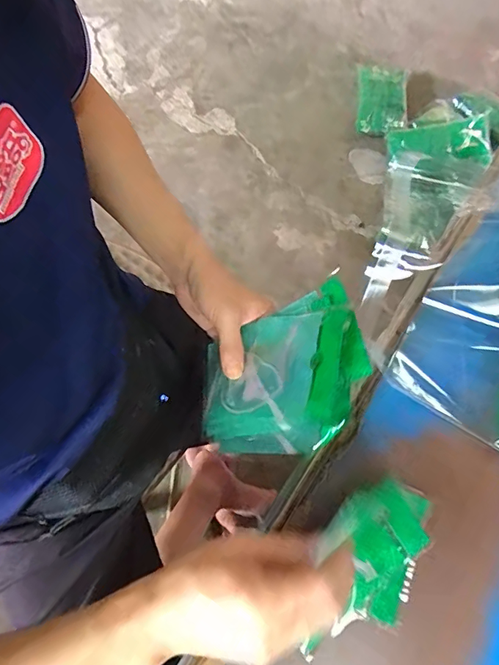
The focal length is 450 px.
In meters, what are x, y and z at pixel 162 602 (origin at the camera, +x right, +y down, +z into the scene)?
(-0.057, 0.176, 0.292)

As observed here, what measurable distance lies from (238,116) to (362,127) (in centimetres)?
40.4

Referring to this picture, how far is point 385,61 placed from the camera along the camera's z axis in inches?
54.70

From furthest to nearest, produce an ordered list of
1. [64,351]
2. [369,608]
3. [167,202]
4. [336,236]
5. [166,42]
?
1. [166,42]
2. [336,236]
3. [167,202]
4. [64,351]
5. [369,608]

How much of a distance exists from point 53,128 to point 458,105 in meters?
1.325

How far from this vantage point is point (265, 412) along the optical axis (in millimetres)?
391

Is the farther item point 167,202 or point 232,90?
point 232,90

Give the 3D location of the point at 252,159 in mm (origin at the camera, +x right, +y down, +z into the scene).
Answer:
(8, -530, 1372)

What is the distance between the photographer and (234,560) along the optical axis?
0.300 meters

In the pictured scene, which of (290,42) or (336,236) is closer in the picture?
(336,236)

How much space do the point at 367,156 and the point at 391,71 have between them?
315 millimetres

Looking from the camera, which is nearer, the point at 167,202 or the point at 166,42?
the point at 167,202

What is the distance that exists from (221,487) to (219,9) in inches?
61.34

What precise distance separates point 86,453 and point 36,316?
0.199m

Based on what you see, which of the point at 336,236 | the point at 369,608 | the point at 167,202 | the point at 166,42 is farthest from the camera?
the point at 166,42

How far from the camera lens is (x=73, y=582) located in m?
0.525

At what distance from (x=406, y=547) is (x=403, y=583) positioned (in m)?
0.028

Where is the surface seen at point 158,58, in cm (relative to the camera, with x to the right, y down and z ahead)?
(-28.7, -86.9, 141.9)

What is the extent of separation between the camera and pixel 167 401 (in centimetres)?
56.3

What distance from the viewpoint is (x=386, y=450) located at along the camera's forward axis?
1.263 feet

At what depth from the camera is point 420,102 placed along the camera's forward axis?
4.529ft

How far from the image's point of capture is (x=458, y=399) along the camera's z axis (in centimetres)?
37.7

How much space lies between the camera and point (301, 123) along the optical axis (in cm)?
139.5
